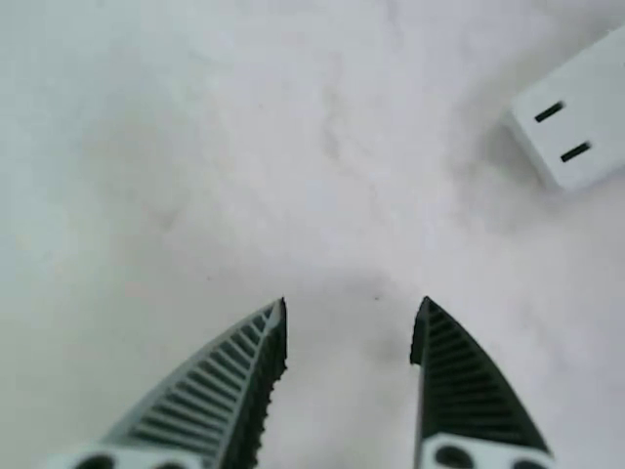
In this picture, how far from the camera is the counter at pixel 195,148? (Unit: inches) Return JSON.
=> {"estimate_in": 6.3}
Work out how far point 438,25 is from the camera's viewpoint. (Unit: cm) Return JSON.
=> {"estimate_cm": 13.6}
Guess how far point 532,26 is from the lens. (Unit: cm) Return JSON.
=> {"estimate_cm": 12.9}
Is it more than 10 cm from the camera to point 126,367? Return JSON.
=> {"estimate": true}
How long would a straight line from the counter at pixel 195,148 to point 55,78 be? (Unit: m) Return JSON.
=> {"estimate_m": 0.070}
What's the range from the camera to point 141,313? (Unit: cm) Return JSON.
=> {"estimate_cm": 16.9}
